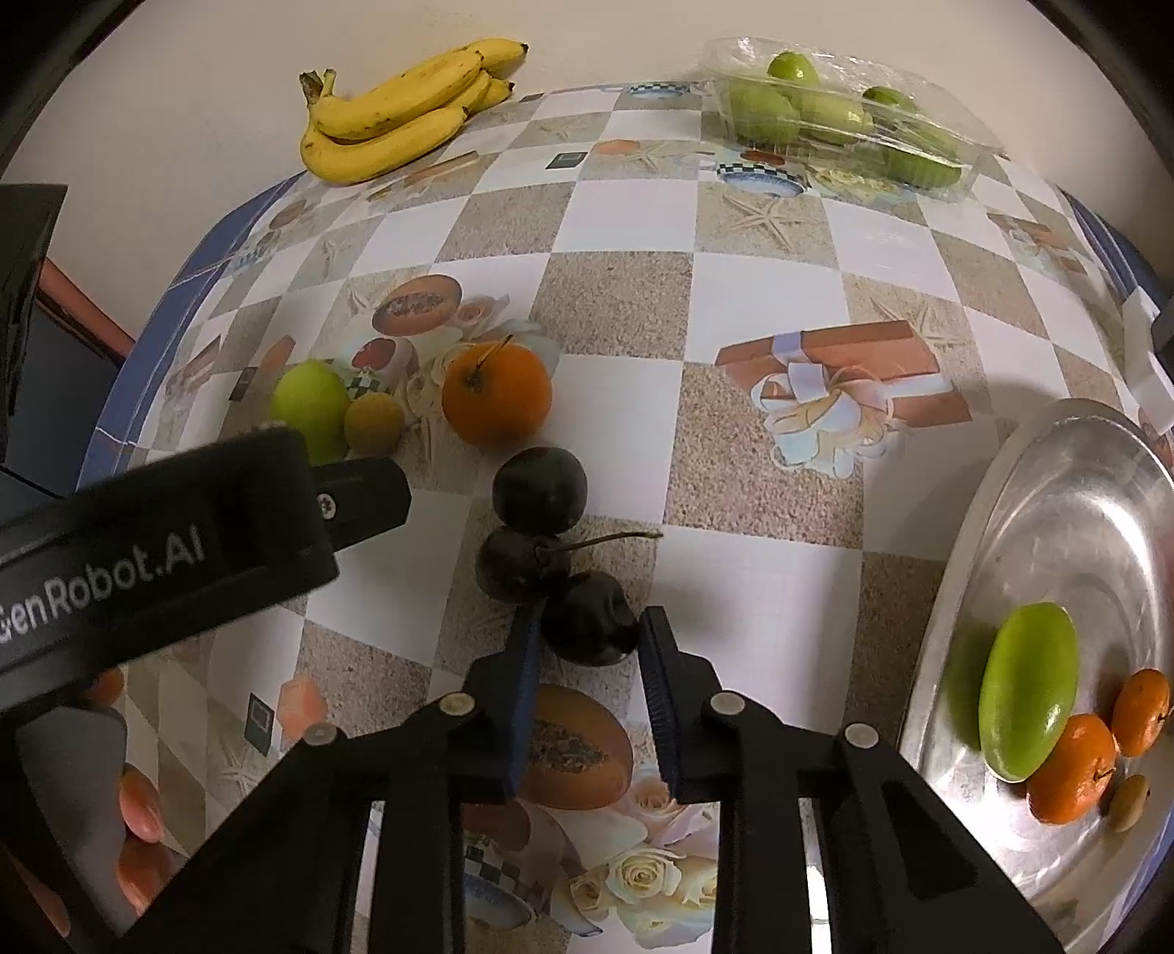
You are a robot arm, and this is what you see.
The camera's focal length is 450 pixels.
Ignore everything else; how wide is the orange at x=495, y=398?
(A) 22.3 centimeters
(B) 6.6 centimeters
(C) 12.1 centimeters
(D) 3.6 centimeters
D
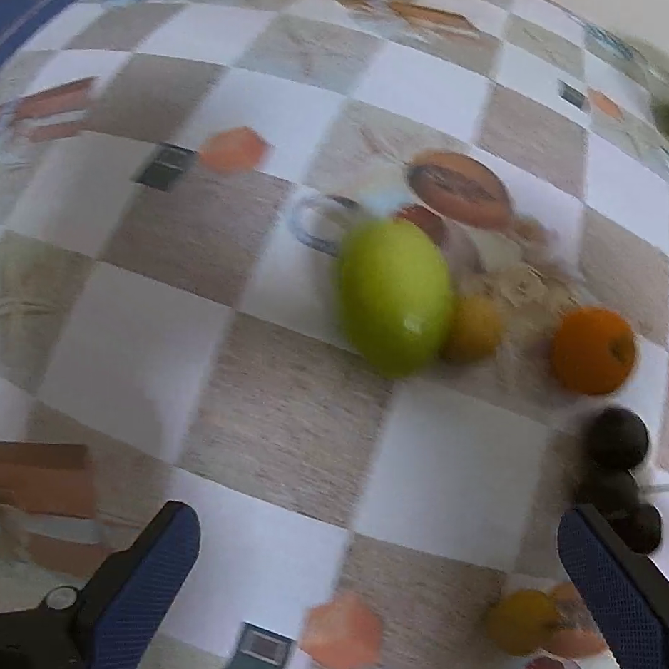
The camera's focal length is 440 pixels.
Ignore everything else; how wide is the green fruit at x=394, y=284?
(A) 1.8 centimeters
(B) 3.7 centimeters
B
